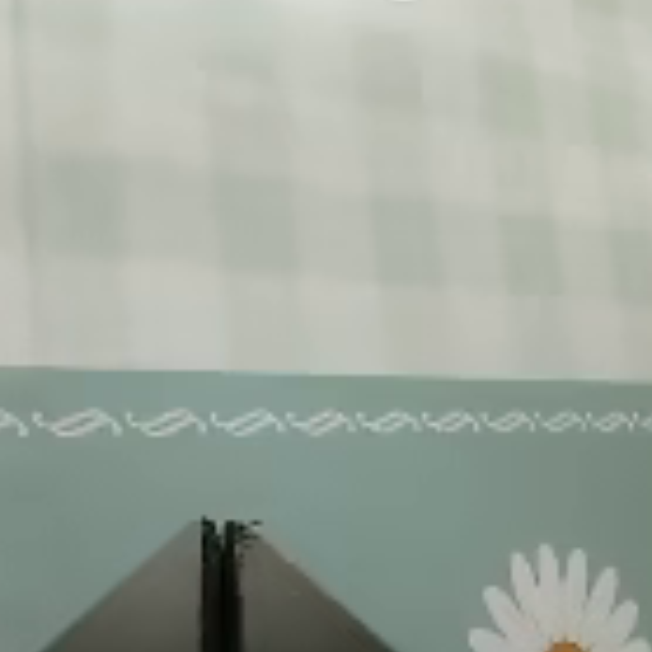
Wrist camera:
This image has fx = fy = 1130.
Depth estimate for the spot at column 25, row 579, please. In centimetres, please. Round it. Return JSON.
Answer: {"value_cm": 35}
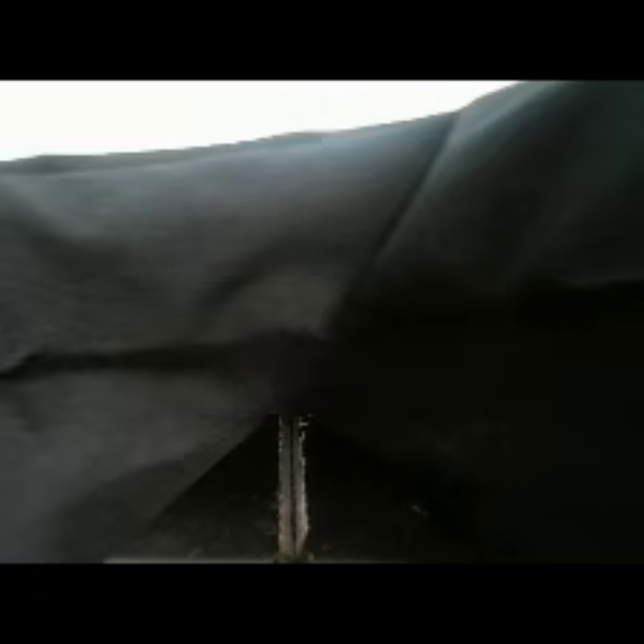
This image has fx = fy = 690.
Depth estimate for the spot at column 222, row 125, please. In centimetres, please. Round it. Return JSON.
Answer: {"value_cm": 21}
